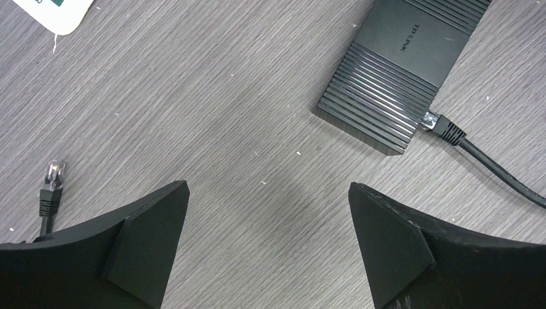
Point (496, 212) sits 20.3 centimetres from the camera.
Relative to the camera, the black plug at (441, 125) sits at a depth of 18.7 centimetres.
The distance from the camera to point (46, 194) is 21.2 centimetres.
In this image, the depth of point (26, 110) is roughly 22.2 centimetres.
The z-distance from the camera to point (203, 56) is 21.4 centimetres.
